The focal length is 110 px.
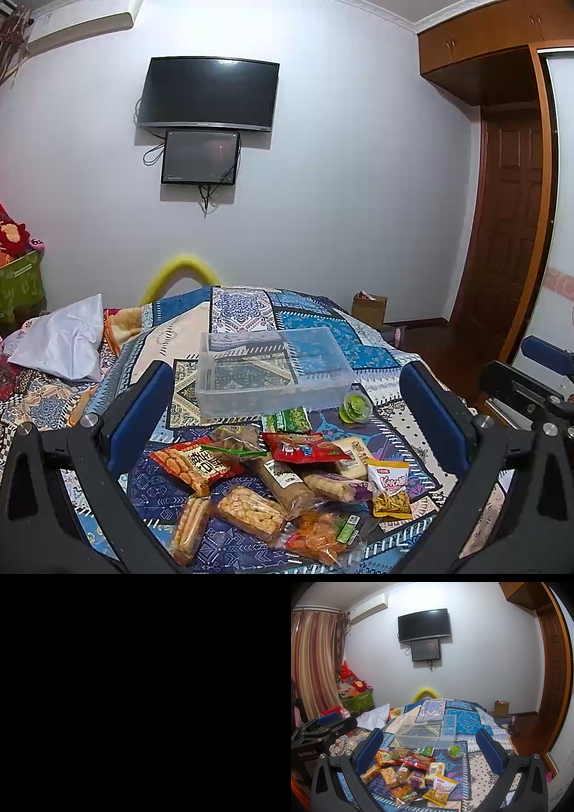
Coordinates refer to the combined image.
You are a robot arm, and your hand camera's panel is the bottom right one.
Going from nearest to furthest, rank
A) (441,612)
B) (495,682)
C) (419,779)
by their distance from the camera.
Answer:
1. (419,779)
2. (441,612)
3. (495,682)

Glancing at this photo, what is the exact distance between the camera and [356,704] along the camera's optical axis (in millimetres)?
1376

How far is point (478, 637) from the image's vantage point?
4.006 ft

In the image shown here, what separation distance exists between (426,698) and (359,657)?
1.455 m

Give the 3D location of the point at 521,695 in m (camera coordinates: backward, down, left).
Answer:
(-1.344, -0.064, -1.535)

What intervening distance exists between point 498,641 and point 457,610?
2.412 ft

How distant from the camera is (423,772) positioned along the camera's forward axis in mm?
289

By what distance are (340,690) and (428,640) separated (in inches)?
63.16

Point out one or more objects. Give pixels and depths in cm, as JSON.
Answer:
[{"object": "cardboard box", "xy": [501, 708], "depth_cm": 119.1}, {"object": "yellow chip bag", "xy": [441, 792], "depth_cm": 20.5}]

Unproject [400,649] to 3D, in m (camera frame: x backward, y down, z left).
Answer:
(-1.470, -0.742, 0.428)

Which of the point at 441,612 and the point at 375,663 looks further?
the point at 375,663

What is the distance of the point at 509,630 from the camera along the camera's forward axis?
1.060 m

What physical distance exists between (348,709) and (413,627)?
5.245 ft

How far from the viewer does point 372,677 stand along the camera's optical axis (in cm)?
168.9

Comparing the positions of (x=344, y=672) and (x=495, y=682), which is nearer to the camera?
(x=495, y=682)

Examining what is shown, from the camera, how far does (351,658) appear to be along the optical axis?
1640mm

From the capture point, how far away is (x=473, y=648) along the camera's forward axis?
1288 mm

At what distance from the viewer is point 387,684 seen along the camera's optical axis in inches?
66.36
